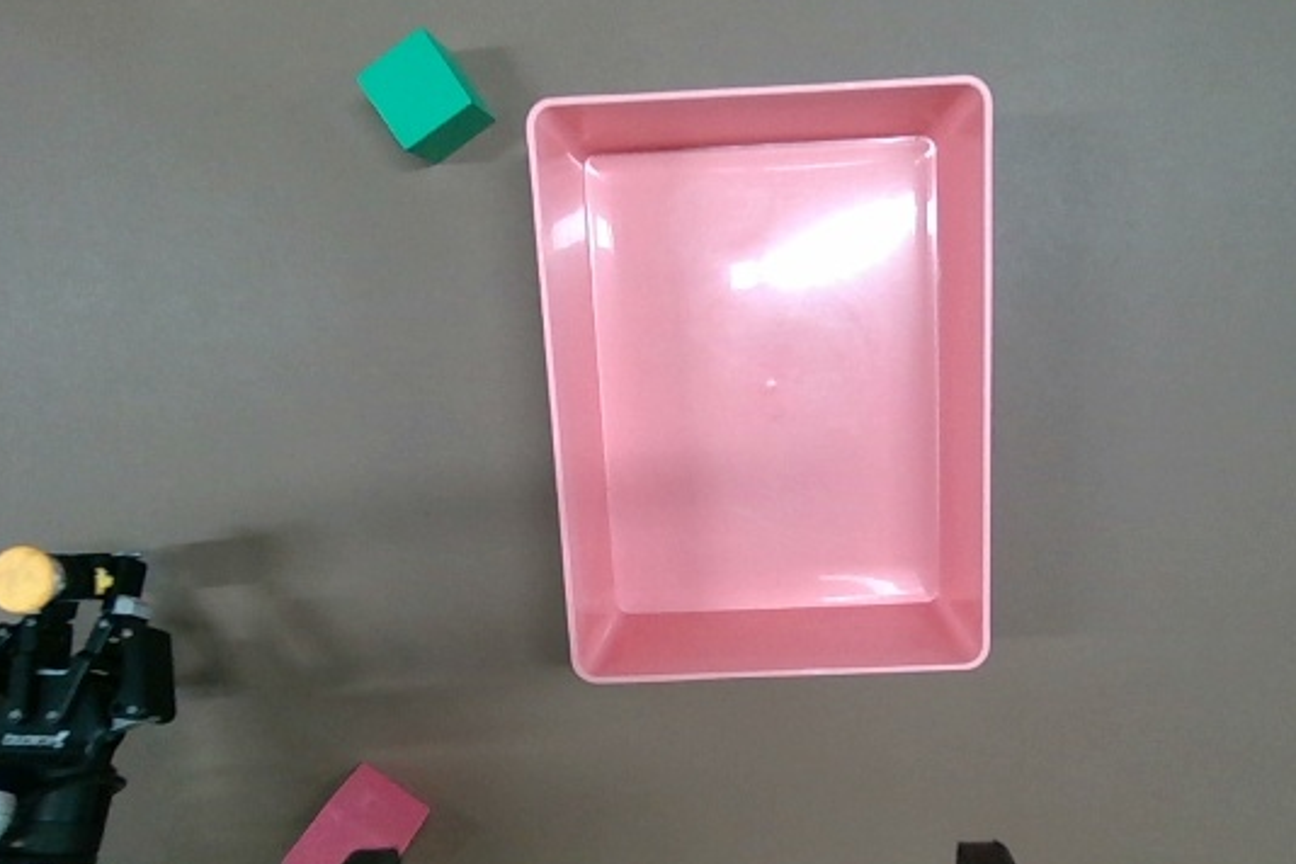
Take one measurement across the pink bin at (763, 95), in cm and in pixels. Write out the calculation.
Actual size ≈ 32.5 cm
Edges: (758, 90), (781, 675)
Apparent size = sqrt((781 - 758)^2 + (675 - 90)^2) = 585 px
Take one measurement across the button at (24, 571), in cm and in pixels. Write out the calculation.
Actual size ≈ 3.6 cm
Edges: (24, 547), (24, 615)
Apparent size = 615 - 547 = 68 px
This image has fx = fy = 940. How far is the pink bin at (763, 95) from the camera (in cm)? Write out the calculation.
Depth = focal length * actual size / apparent size = 940 * 32.5 / 585 = 52.2 cm
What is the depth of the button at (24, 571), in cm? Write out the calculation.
Depth = focal length * actual size / apparent size = 940 * 3.6 / 68 = 49.8 cm
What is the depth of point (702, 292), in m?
0.599
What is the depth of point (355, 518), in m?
0.637
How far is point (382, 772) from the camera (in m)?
0.675
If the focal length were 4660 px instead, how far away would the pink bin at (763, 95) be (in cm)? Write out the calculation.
Depth = focal length * actual size / apparent size = 4660 * 32.5 / 585 = 258.9 cm
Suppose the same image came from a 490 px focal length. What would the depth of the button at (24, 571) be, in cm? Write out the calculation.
Depth = focal length * actual size / apparent size = 490 * 3.6 / 68 = 25.9 cm
